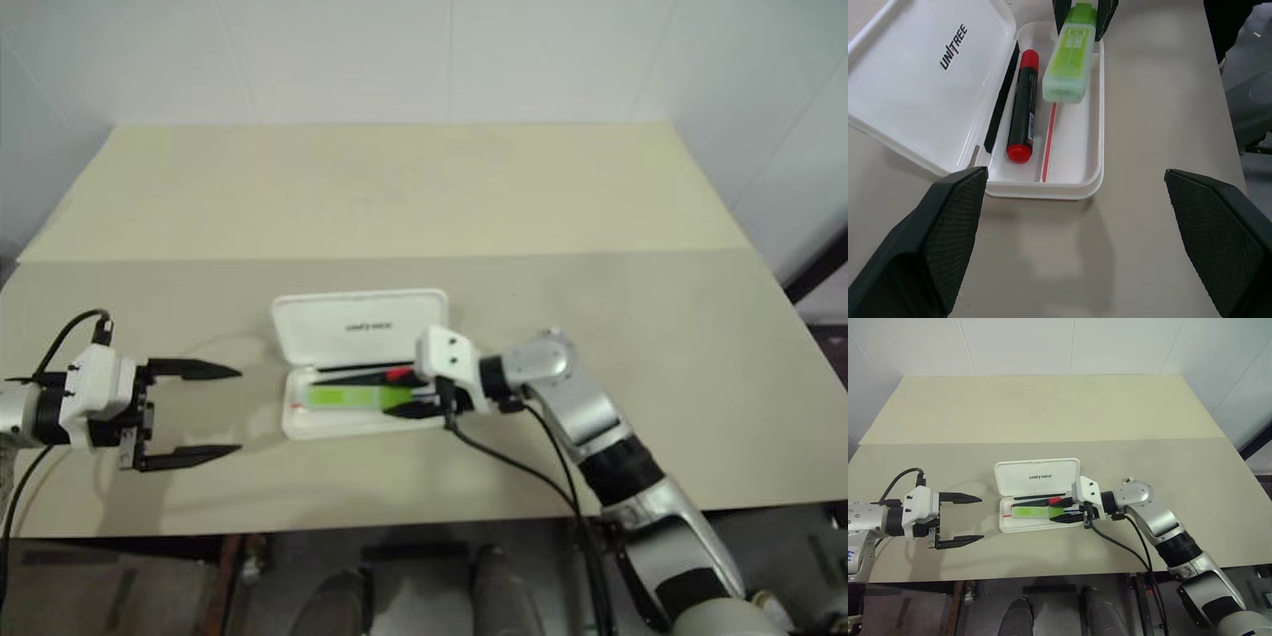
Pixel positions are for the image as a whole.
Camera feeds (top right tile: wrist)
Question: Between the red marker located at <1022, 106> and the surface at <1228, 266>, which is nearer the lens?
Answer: surface at <1228, 266>

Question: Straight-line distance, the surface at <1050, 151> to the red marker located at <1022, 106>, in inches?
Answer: 1.7

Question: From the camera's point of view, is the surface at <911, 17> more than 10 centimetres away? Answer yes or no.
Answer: yes

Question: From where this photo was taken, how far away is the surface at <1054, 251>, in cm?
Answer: 16.6

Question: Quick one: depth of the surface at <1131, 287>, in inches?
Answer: 5.8

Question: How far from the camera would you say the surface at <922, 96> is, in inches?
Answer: 6.5

